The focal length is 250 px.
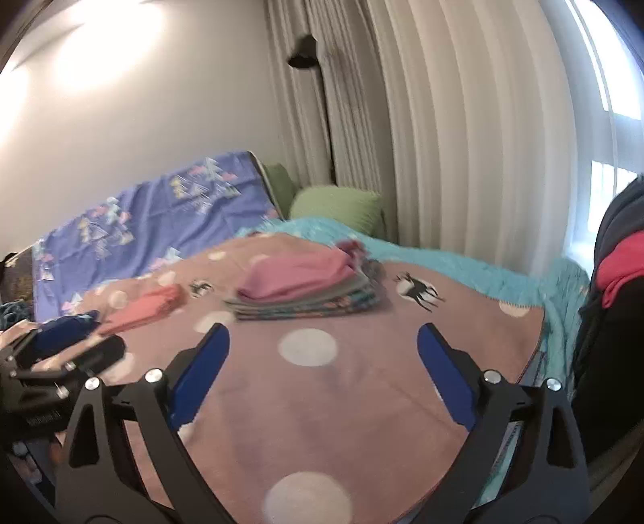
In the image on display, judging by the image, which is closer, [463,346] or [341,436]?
[341,436]

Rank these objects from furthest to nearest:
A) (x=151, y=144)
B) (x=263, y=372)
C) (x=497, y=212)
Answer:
(x=151, y=144) > (x=497, y=212) > (x=263, y=372)

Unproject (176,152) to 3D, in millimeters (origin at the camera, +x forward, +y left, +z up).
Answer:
(1210, 886, 621)

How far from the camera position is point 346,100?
957 mm

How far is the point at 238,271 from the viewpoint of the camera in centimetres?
67.5

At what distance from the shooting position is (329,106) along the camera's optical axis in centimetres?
107.9

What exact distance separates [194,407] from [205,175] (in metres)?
1.348

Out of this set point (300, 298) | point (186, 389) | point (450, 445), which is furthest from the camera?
point (300, 298)

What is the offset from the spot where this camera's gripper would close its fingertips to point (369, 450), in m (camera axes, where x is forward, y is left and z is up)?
(0.040, -0.042, -0.143)

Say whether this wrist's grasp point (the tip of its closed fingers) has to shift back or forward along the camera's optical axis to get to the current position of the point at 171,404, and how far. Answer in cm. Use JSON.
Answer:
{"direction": "back", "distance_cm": 7.1}

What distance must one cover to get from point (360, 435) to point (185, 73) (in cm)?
190.0

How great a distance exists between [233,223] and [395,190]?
0.765 m

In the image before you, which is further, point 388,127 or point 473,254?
point 388,127

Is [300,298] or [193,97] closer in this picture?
[300,298]

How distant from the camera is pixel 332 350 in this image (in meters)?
0.297

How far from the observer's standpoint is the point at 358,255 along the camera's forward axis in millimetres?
422

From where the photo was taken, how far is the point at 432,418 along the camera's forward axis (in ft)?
0.624

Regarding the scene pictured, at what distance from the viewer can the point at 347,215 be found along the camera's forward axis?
877 mm

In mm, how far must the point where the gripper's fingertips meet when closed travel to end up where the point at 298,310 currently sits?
245

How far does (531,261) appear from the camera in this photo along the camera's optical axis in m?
0.552

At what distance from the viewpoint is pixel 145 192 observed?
3.320ft

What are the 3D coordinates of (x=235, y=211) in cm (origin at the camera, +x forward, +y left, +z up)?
(116.7, 43.6, 21.8)

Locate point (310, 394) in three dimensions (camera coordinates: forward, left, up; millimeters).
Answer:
(237, 13, -152)

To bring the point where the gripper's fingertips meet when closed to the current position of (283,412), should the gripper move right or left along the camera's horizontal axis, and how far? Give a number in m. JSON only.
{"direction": "left", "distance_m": 0.042}

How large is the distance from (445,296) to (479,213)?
0.467 m

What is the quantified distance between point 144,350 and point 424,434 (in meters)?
0.435

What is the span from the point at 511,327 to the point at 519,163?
508 millimetres
